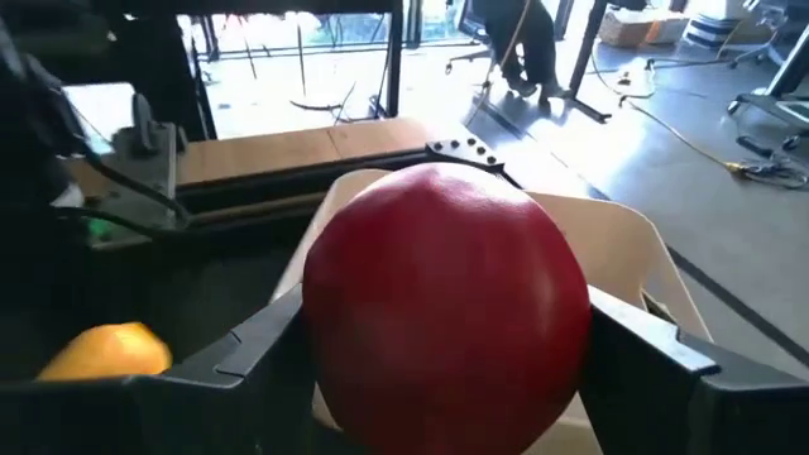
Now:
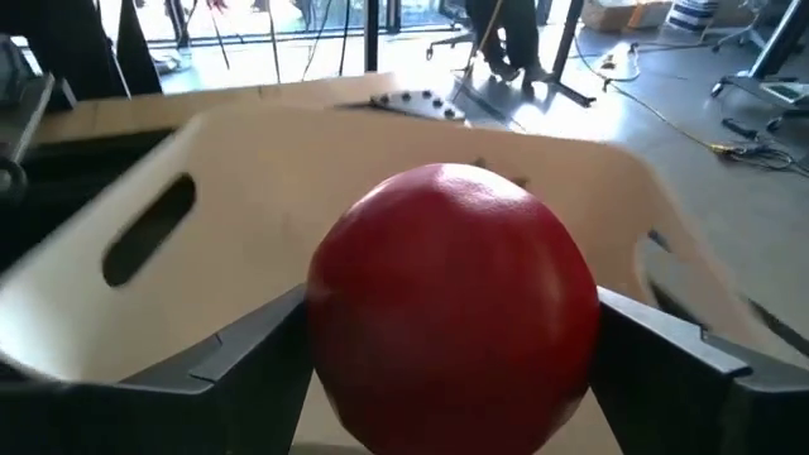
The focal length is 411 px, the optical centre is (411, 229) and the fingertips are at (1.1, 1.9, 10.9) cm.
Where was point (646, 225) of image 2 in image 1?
[647, 266]
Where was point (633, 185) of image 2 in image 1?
[638, 236]
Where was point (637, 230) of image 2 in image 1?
[641, 269]
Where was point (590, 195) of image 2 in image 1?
[609, 244]
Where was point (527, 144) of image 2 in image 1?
[560, 204]
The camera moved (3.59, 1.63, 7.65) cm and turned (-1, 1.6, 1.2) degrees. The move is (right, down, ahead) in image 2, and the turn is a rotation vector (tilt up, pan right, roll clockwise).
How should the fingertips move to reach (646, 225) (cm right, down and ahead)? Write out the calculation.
In image 1: (647, 266)
Lens distortion: small
With the camera's turn undone = (647, 266) rotated by (1, -1.6, -1.2) degrees = (632, 254)
Parallax in y = 254 - 225 = 29 px
Pixels from centre = 254 - 229 = 25 px
Depth = (focal length · move down - pixels from centre · move ahead) / parallax = (411 · 1.63 - 25 · 7.65) / 29 = (669.93 - 191.25) / 29 = 478.68 / 29 = 16.5 cm
Right of the camera = (x - centre x) · depth / focal length = (646 - 411) · 16.5 / 411 = 9.4 cm
Down from the camera = (y - centre y) · depth / focal length = (225 - 229) · 16.5 / 411 = -0.2 cm
Offset = (right, down, depth) - fingertips = (9.4, -0.2, 16.5) - (1.1, 1.9, 10.9) = (8.3, -2.1, 5.6) cm
Is that point where the fingertips would close? no
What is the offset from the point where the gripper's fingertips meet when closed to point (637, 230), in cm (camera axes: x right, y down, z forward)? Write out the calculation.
In image 1: (641, 269)
Lens distortion: small
With the camera's turn undone = (641, 269) rotated by (1, -1.6, -1.2) degrees = (627, 257)
Parallax in y = 257 - 230 = 27 px
Pixels from centre = 257 - 229 = 28 px
Depth = (focal length · move down - pixels from centre · move ahead) / parallax = (411 · 1.63 - 28 · 7.65) / 27 = (669.93 - 214.2) / 27 = 455.73 / 27 = 16.9 cm
Right of the camera = (x - centre x) · depth / focal length = (637 - 411) · 16.9 / 411 = 9.3 cm
Down from the camera = (y - centre y) · depth / focal length = (230 - 229) · 16.9 / 411 = 0.0 cm
Offset = (right, down, depth) - fingertips = (9.3, 0.0, 16.9) - (1.1, 1.9, 10.9) = (8.2, -1.9, 6.0) cm
Is that point where the fingertips would close? no
